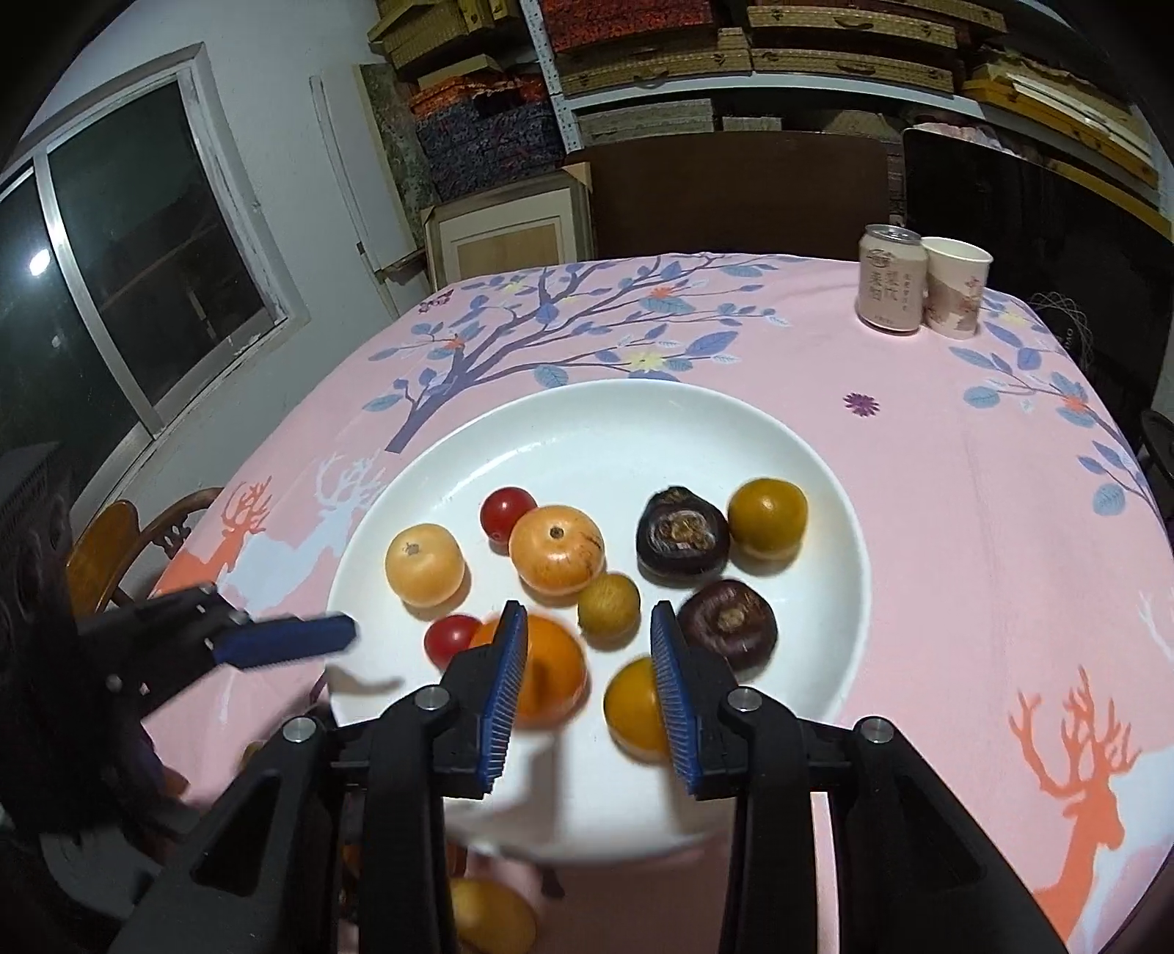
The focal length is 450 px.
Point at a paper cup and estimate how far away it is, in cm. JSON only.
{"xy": [943, 286], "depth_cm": 27.2}
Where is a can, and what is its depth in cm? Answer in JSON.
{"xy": [890, 293], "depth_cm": 29.4}
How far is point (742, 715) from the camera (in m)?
0.074
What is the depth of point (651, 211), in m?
1.066
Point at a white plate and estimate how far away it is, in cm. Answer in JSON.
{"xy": [596, 448], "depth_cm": 27.4}
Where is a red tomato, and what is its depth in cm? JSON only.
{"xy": [503, 508], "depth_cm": 22.4}
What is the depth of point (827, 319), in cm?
35.0
